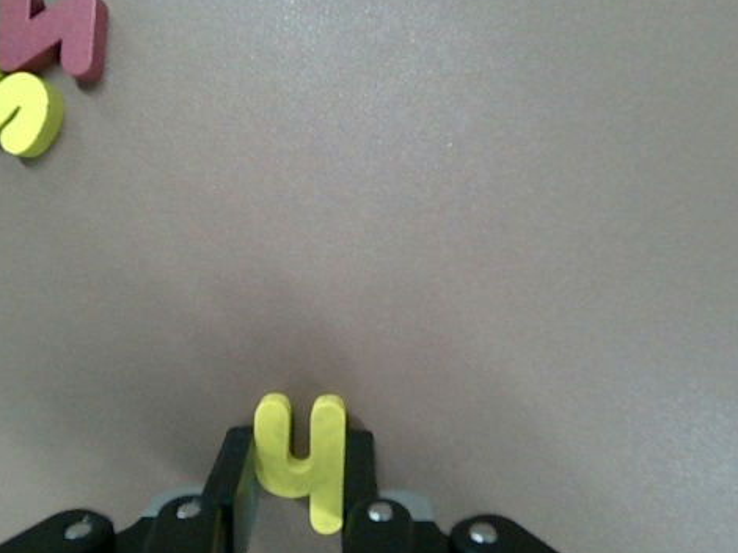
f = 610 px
[request] How far away does point (x=669, y=142) sit from the point where this was shot? In centimeters, please. Use a full sentence.
[reply] The depth at point (x=669, y=142) is 15.8 cm.
[request] How far away does point (x=643, y=429) sit from the point where this was shot? In centimeters, please. Use a full sentence.
[reply] The depth at point (x=643, y=429) is 16.4 cm.
[request] How far away does point (x=16, y=505) sit from the point where this was shot? In centimeters, please. Use a full sentence.
[reply] The depth at point (x=16, y=505) is 16.0 cm.
[request] How far away does point (x=275, y=456) sit from the point where this was shot? In centimeters, please. Use a full sentence.
[reply] The depth at point (x=275, y=456) is 15.1 cm.
